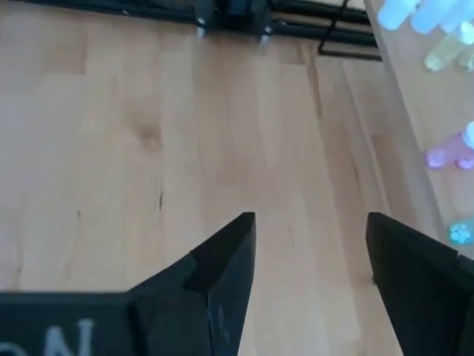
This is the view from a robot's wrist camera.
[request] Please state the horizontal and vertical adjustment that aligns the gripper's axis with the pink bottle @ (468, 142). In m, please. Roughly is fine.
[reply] right by 0.17 m, down by 0.02 m
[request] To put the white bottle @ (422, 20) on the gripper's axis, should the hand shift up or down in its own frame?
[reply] up
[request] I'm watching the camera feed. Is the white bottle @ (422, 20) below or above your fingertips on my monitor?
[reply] above
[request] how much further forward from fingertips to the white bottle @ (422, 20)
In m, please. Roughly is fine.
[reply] approximately 0.38 m
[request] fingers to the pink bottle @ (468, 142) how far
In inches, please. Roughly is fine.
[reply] approximately 10 in
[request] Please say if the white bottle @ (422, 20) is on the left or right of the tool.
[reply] right
